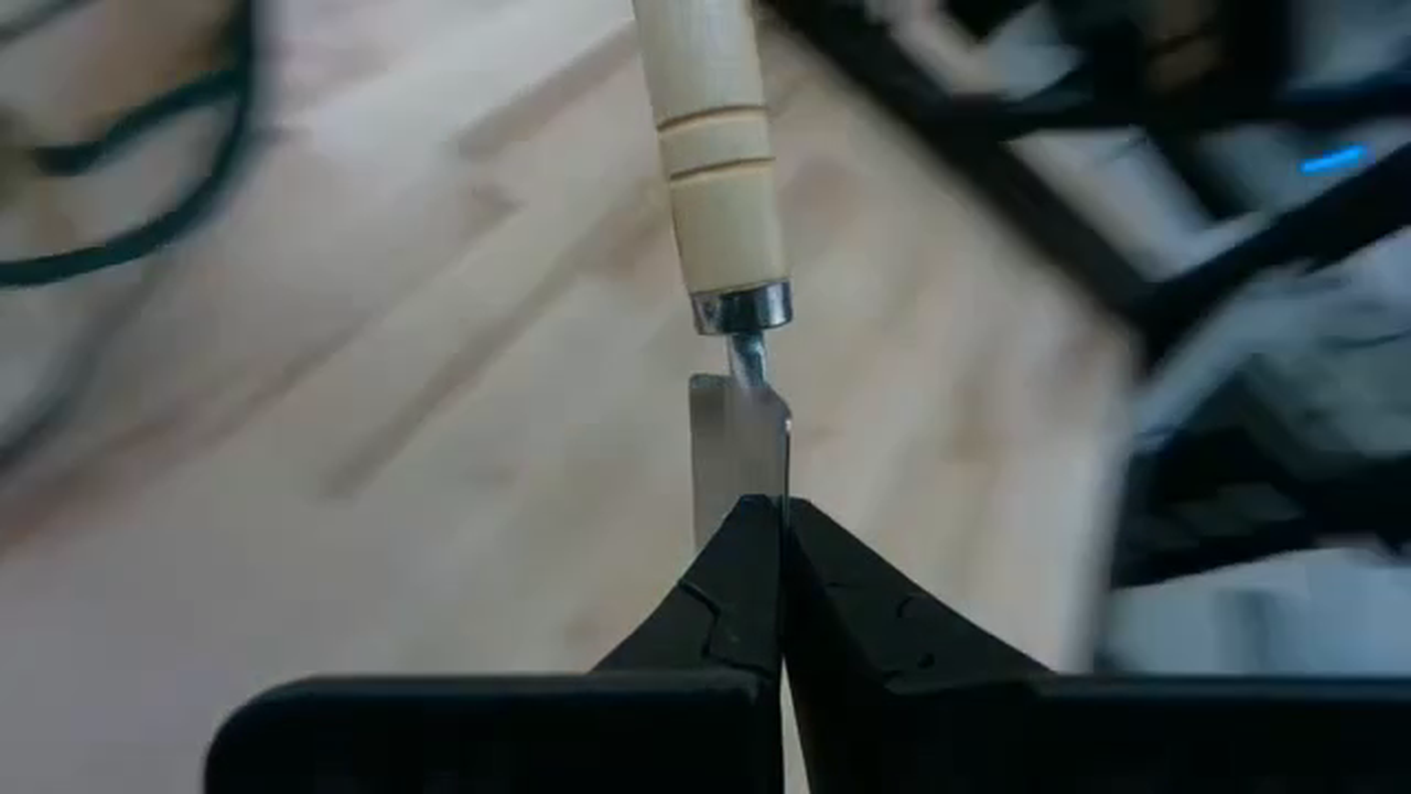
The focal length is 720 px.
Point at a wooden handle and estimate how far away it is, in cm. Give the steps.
Pixel: (713, 151)
Opposite edges: (661, 149), (768, 131)
Apparent size = √((768 - 661)² + (149 - 131)²) = 109 px
Real size ≈ 1.6 cm
Distance = focal length × real size / apparent size = 720 × 1.6 / 109 = 10.6 cm
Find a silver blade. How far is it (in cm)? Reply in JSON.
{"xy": [741, 417], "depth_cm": 11.9}
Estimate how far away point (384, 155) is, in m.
0.333
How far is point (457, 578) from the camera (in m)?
0.269
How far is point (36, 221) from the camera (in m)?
0.251
